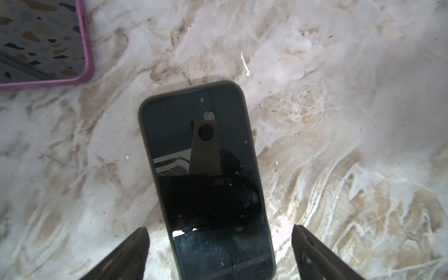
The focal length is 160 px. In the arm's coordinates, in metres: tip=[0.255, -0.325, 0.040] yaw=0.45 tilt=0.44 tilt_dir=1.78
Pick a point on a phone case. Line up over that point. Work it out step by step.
Phone case: at (247, 123)
Where the gripper would land: (215, 219)
Offset right in the picture ≈ 0.025 m
Offset up in the picture ≈ 0.067 m
Picture right, in the arm's axes = (cos(yaw), sin(yaw)) = (cos(0.45), sin(0.45)) = (0.900, 0.435)
Picture up, in the arm's axes = (-sin(yaw), cos(yaw)) = (-0.435, 0.900)
Move = offset right * picture right + offset up * picture up = 0.025 * (0.900, 0.435) + 0.067 * (-0.435, 0.900) = (-0.007, 0.071) m
Goal = tip + move = (0.255, -0.325) + (-0.007, 0.071) = (0.248, -0.254) m
Distance to move = sqrt((-0.007)^2 + 0.071^2) = 0.071 m
Lined up already (within 0.02 m)? 0.071 >= 0.02, so no
